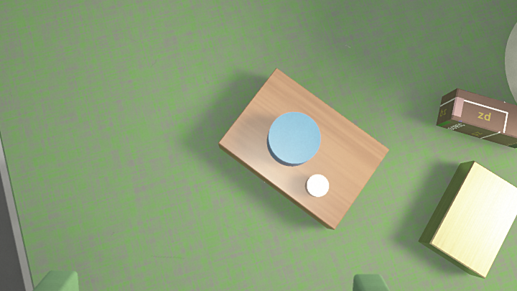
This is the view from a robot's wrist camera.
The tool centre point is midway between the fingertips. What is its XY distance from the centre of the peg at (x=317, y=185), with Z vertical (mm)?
about 71 millimetres
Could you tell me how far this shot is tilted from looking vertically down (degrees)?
about 9 deg
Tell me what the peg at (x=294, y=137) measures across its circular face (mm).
about 31 millimetres
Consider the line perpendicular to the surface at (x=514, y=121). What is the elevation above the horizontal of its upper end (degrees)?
about 90 deg
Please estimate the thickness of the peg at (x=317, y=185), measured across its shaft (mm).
about 13 millimetres
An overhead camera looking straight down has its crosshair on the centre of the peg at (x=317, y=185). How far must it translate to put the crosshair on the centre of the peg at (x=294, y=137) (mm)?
about 31 millimetres
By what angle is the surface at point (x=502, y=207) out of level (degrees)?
about 0 deg
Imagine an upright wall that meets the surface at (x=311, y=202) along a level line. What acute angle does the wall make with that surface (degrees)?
about 90 deg
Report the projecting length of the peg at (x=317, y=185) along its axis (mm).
about 9 millimetres
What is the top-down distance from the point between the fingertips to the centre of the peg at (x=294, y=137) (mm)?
about 83 millimetres
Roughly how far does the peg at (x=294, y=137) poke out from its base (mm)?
about 16 millimetres
